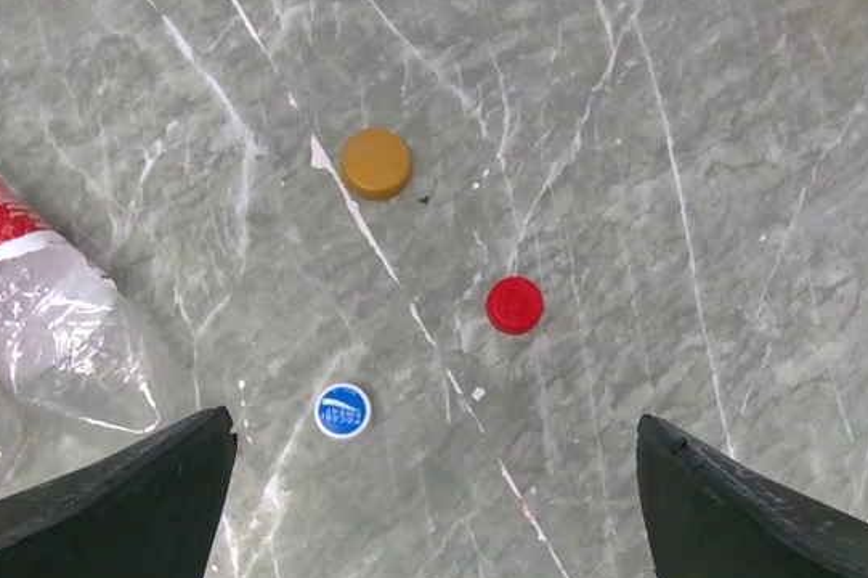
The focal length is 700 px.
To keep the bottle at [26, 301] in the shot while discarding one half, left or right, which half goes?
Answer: right
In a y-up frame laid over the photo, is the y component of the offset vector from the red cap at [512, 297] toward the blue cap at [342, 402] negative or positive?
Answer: negative
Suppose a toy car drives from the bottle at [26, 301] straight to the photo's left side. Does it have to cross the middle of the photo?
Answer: no
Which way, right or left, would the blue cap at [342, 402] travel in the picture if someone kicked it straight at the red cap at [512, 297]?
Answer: right
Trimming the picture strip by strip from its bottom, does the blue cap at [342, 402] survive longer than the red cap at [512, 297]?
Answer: no
